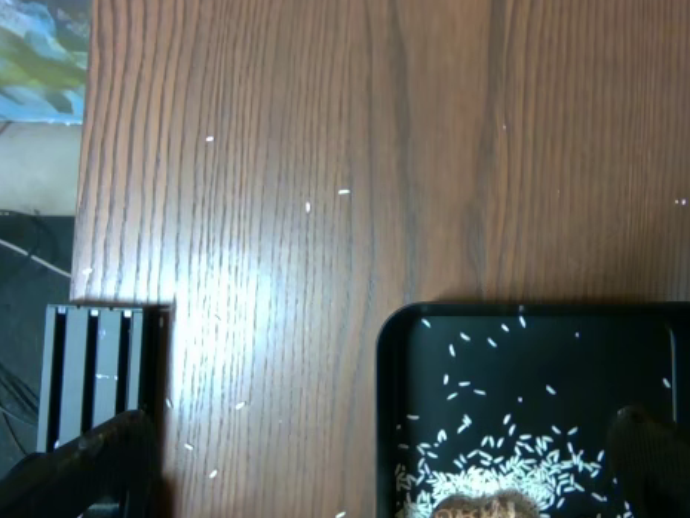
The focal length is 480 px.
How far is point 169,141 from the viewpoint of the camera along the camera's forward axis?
313mm

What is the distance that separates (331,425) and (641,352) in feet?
0.626

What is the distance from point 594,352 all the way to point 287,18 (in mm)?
280

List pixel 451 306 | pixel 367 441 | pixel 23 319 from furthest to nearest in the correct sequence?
pixel 23 319
pixel 367 441
pixel 451 306

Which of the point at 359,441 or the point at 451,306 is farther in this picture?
the point at 359,441

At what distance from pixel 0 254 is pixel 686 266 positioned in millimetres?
1392

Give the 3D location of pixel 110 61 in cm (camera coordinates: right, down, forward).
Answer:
(-14.9, -12.6, 32.0)

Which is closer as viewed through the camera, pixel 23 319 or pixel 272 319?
pixel 272 319

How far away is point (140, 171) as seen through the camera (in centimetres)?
31.5

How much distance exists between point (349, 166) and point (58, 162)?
3.822 ft

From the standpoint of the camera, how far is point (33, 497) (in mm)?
66

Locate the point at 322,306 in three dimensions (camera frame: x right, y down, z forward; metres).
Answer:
(-0.013, 0.029, 0.298)

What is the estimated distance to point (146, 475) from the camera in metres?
0.096

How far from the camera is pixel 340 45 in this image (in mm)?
304

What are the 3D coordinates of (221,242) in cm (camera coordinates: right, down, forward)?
(-7.6, -1.0, 30.7)

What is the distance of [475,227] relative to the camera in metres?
0.289

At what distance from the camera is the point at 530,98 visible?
288 mm

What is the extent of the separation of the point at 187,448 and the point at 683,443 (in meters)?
0.289

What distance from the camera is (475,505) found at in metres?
0.268

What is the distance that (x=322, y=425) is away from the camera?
0.966ft

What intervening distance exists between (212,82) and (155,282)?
0.430 ft

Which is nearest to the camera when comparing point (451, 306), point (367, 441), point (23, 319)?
point (451, 306)

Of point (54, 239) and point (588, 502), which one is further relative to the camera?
point (54, 239)
